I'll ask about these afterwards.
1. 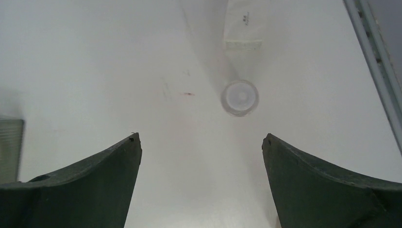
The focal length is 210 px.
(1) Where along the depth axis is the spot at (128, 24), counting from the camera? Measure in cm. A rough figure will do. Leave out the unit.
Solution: 33
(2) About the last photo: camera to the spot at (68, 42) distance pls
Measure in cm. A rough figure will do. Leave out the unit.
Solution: 34
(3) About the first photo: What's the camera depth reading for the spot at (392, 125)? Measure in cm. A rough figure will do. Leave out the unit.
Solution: 29
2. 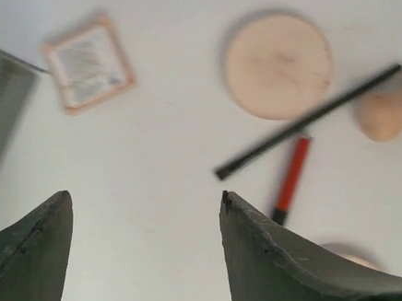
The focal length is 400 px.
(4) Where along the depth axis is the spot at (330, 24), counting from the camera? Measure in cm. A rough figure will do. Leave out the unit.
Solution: 35
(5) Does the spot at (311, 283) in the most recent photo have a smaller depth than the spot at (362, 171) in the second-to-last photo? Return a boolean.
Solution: True
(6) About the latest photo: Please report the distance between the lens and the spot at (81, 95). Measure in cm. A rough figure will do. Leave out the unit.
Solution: 35
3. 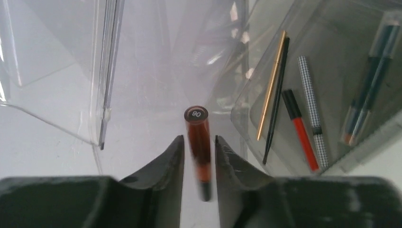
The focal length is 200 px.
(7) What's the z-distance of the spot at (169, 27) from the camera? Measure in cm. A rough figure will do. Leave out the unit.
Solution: 42
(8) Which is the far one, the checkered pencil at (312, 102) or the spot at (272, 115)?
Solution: spot at (272, 115)
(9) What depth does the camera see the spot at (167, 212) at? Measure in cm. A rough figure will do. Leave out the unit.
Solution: 7
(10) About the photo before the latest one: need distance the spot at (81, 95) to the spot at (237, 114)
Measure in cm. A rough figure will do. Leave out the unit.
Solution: 14
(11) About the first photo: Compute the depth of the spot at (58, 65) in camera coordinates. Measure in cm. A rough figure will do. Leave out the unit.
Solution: 35
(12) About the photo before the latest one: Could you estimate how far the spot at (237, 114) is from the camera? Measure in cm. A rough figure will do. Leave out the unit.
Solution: 36
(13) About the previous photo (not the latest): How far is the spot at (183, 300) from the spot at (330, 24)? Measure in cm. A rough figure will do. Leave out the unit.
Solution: 27
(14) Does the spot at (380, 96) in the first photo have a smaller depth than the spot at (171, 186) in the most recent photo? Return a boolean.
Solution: False
